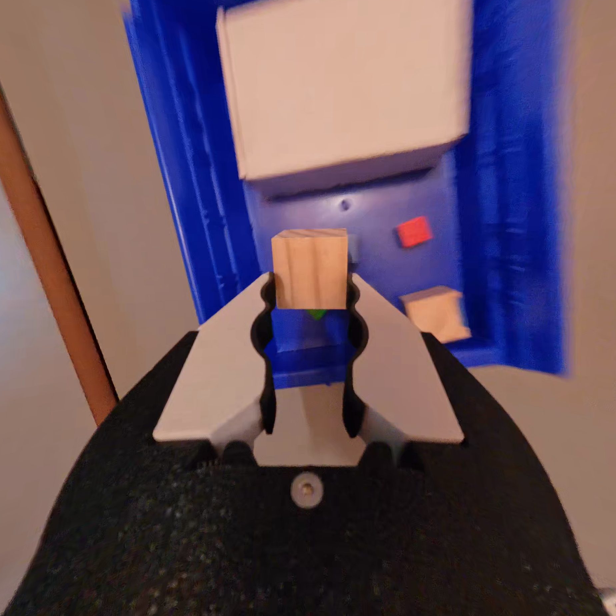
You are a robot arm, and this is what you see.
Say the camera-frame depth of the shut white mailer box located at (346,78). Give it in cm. It's 18 cm away.
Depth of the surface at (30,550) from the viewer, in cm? I'd estimate 37 cm.
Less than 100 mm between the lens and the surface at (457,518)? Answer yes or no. yes
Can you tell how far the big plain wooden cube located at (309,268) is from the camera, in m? Somewhere near 0.14 m.
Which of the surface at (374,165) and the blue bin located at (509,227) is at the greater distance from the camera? Farther: the surface at (374,165)
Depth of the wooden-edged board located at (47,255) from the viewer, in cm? The camera is 30 cm from the wooden-edged board located at (47,255).
